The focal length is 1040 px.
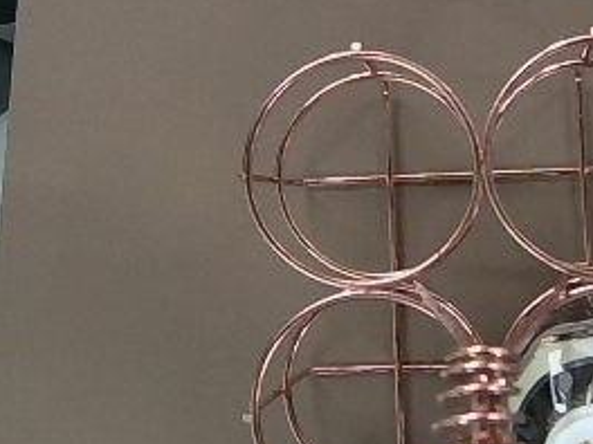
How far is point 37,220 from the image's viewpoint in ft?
1.700

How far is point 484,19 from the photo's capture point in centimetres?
48.2

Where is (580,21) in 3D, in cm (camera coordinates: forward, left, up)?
(47.5, -13.2, 9.3)

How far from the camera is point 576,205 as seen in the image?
47.5 centimetres

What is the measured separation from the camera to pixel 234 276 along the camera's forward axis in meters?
0.502

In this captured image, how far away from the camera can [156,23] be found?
509 millimetres

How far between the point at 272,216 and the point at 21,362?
0.466ft

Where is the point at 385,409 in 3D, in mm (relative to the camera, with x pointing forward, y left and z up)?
(489, -41, -85)

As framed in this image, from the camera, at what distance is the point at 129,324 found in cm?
51.0

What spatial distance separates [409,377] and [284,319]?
2.53 inches

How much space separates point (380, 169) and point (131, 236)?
12.5 cm

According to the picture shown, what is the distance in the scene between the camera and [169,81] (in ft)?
1.667

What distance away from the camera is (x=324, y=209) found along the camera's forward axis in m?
0.495

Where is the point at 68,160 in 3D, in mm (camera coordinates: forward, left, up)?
(516, 112, 31)

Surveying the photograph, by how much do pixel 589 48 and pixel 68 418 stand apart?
0.990ft

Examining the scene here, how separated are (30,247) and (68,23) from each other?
112mm

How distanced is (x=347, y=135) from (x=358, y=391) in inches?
4.68

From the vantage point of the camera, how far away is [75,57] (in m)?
0.516
